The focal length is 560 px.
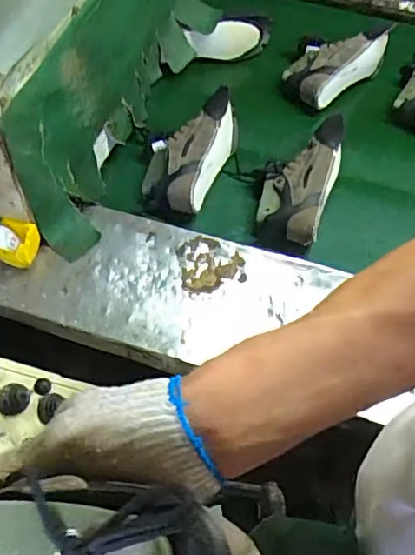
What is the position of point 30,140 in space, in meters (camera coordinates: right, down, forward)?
(-0.252, -0.195, 0.784)

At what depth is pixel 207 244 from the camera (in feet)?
3.076

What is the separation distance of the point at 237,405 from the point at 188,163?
71.4 centimetres

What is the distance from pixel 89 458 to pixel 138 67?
96.1 cm

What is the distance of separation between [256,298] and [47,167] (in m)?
0.388

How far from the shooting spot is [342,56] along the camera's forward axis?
113.7 cm

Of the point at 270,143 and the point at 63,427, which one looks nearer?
the point at 63,427

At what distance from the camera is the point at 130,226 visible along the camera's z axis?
949 mm

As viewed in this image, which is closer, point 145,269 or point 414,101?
point 145,269

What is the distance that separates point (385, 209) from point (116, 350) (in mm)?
582

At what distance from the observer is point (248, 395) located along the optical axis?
330 mm

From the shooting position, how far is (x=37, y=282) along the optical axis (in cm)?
88.7

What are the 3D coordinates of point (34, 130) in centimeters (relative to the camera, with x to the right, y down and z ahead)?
(-24.8, -20.9, 78.6)

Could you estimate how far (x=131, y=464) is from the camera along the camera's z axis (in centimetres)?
31.1

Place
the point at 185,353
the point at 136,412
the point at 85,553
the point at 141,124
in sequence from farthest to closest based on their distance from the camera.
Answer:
1. the point at 141,124
2. the point at 185,353
3. the point at 136,412
4. the point at 85,553

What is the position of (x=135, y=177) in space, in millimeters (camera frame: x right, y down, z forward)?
(-146, -199, 1113)

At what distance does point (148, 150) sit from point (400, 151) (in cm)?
50.9

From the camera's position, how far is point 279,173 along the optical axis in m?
1.008

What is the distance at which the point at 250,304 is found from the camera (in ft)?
2.955

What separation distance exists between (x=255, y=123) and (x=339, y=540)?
2.747 ft

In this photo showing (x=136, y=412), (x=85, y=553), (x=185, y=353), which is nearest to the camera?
(x=85, y=553)

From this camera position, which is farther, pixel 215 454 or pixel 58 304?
pixel 58 304

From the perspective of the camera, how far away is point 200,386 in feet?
1.066
